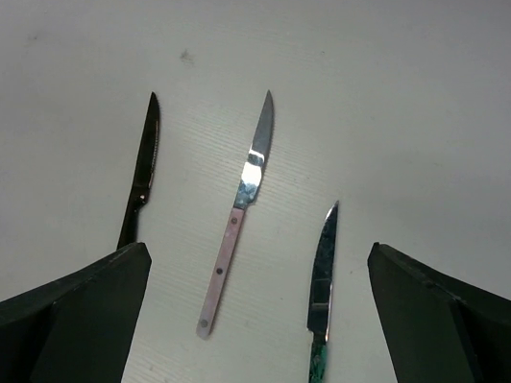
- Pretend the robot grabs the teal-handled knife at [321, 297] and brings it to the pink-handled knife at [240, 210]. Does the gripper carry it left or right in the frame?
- Left.
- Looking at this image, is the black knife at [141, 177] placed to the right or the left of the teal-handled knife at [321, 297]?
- Left.
